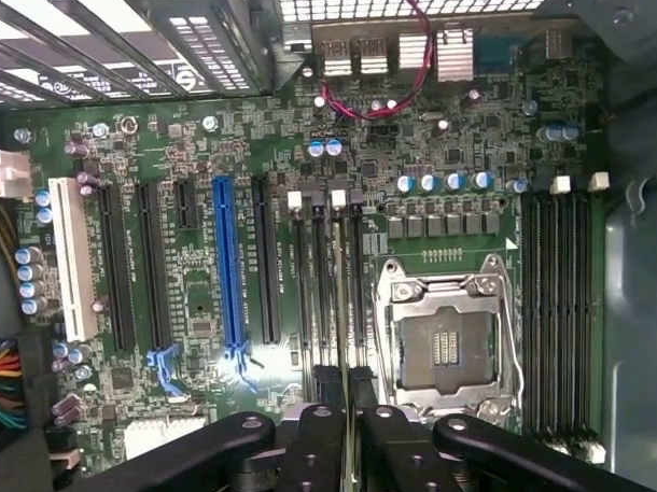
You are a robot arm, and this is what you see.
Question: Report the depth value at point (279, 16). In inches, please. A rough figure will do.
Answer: approximately 7 in

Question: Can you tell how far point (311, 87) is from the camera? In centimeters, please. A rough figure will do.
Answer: approximately 22 cm

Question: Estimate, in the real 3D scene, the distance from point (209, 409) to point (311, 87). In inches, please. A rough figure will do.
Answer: approximately 7 in

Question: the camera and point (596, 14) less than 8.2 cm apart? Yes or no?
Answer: no

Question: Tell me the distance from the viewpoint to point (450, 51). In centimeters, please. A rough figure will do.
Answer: approximately 19 cm

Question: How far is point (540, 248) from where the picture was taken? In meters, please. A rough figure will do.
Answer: approximately 0.23 m

